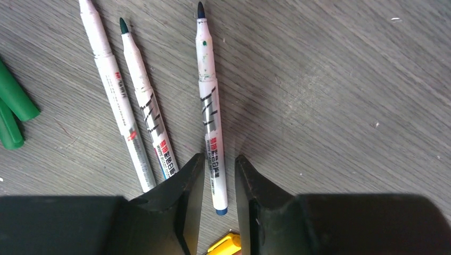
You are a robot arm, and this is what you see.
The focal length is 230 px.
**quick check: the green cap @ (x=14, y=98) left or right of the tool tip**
Left

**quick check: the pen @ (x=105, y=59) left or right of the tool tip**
Left

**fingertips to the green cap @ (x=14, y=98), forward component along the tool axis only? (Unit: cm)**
2.0 cm

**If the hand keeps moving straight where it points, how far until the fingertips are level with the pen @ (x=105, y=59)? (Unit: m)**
0.025 m

